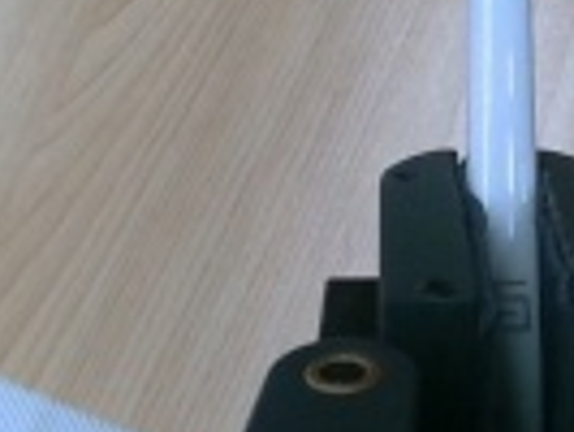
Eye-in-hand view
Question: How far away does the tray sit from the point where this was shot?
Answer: no tray in this image

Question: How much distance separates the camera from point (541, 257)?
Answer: 9.9 cm

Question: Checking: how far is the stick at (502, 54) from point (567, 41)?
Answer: 11.3 cm

